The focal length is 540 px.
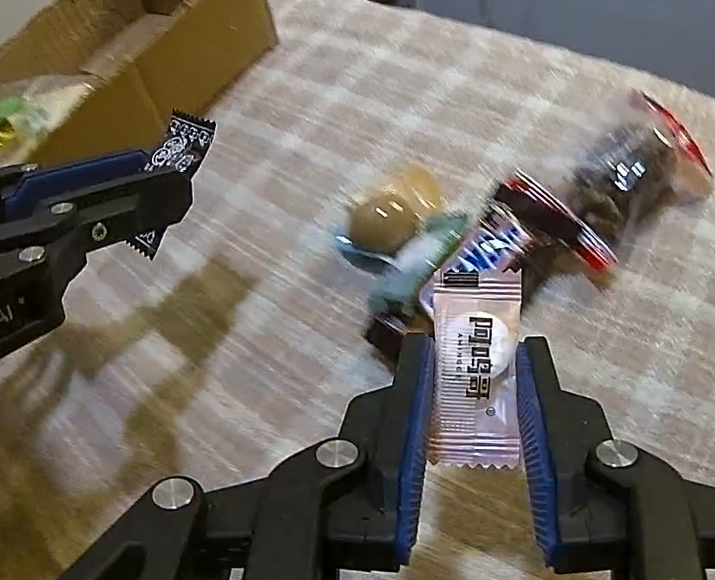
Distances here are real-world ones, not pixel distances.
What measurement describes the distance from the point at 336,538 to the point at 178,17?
0.255 m

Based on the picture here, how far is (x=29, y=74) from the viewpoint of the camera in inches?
12.72

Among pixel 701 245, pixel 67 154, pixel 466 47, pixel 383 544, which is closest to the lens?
pixel 383 544

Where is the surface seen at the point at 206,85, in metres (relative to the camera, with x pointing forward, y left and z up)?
(0.281, 0.090, 0.112)

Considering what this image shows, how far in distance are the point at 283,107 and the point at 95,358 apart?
0.529 feet

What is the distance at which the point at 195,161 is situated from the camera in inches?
6.91

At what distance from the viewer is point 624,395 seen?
164 millimetres

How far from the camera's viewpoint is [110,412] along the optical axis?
204 mm

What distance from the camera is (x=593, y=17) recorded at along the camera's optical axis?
2.006 feet

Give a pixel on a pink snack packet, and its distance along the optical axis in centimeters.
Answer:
(475, 363), 12.7 centimeters

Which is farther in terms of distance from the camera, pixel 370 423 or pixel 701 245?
pixel 701 245

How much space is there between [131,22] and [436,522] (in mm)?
411

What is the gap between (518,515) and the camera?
0.155 metres

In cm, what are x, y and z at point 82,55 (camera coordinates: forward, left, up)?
(35.0, 22.4, 16.8)

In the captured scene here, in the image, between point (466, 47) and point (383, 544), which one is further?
point (466, 47)

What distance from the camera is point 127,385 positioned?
20.9 centimetres

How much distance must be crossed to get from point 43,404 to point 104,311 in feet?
0.178

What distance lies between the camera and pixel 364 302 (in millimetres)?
207
